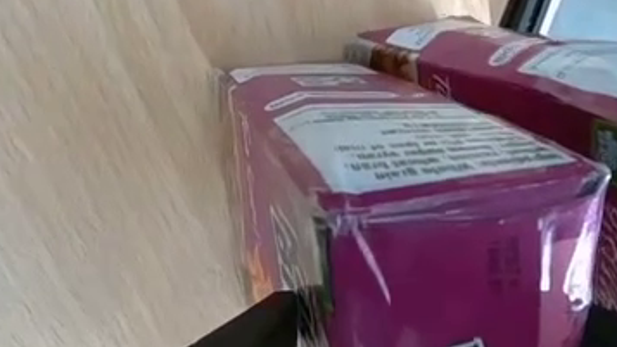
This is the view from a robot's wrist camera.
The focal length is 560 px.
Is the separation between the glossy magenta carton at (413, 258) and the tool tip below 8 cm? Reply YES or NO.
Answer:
YES
